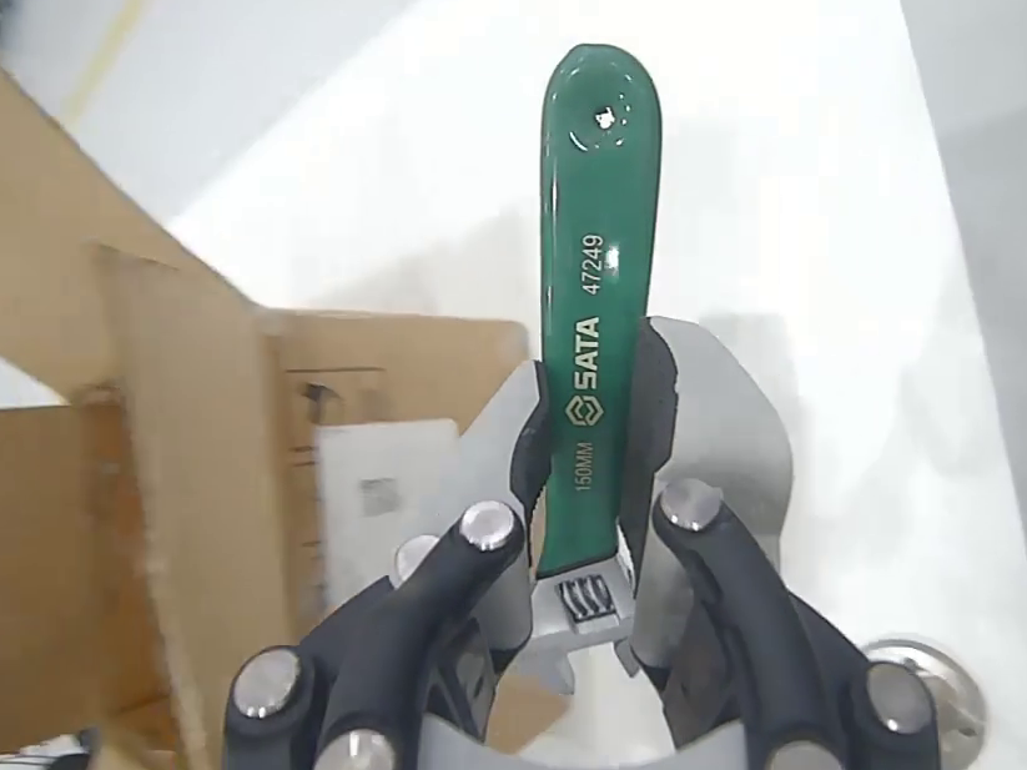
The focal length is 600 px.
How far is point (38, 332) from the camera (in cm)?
34.0
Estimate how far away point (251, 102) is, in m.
1.79
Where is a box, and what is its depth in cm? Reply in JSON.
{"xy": [95, 558], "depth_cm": 42.3}
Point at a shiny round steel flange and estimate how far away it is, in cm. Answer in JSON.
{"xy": [960, 704], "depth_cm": 22.6}
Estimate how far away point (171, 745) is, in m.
0.38
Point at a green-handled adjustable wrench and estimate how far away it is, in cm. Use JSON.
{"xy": [599, 114], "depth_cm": 10.5}
